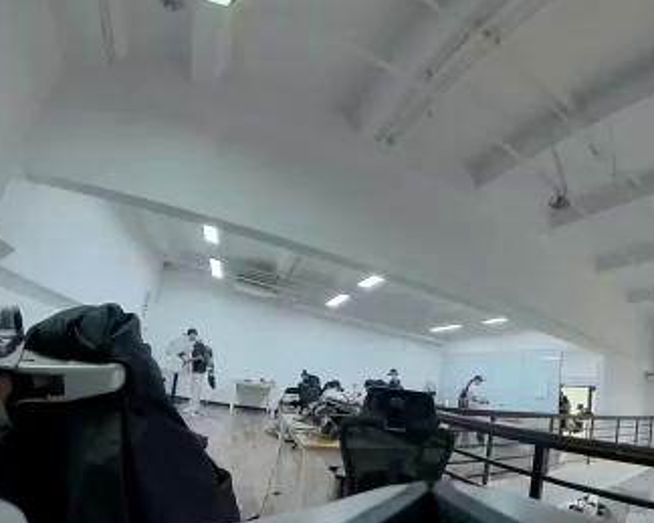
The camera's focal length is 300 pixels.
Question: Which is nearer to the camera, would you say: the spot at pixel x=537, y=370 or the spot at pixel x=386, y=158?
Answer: spot at pixel x=386, y=158

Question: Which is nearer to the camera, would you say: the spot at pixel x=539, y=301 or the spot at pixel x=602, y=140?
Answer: spot at pixel x=602, y=140

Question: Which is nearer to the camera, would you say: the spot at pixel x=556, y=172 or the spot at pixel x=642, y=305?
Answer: spot at pixel x=556, y=172

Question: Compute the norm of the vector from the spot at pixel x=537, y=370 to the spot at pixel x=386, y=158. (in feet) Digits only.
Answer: 14.8

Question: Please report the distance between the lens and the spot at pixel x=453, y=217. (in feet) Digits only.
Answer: 10.2

